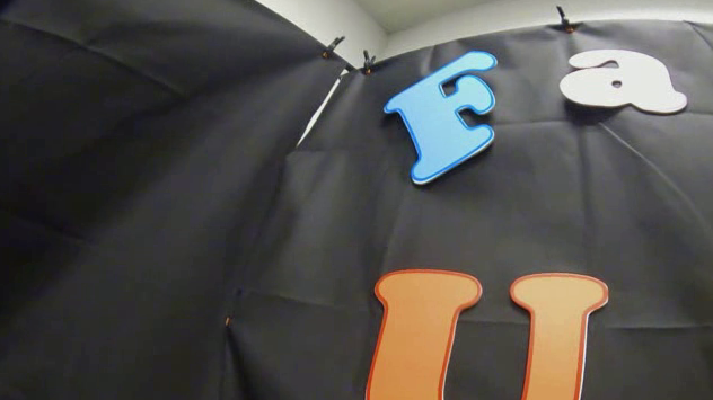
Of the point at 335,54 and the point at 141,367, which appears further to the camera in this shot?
the point at 335,54

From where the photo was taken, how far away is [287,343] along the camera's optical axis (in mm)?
485

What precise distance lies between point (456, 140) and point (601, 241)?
33.1 cm

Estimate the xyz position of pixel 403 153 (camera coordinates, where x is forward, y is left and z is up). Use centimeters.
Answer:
(67.3, -8.5, 10.1)

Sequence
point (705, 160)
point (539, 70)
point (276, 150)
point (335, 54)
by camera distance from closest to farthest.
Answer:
point (705, 160) < point (539, 70) < point (276, 150) < point (335, 54)

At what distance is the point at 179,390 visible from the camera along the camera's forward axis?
466mm

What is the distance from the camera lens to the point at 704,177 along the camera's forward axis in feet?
0.994

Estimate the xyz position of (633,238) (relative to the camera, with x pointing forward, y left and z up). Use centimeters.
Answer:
(33.3, -32.6, -3.5)

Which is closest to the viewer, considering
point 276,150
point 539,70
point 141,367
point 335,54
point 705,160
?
point 705,160

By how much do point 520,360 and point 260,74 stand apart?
0.845 meters

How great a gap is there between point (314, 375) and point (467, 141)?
0.491 meters

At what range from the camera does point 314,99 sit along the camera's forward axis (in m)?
0.884

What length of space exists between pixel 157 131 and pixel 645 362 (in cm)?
86.0

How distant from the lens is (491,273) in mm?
419

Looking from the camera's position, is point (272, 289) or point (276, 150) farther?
point (276, 150)

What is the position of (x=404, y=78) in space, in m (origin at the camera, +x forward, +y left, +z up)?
(0.822, -0.098, 0.340)

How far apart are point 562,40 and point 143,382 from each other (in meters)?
1.087

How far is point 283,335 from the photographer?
497 millimetres

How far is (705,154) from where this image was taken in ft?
1.035

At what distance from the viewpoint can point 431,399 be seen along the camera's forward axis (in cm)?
34.3

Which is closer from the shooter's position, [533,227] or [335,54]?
[533,227]

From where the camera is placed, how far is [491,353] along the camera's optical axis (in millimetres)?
348

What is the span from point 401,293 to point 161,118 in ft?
1.952
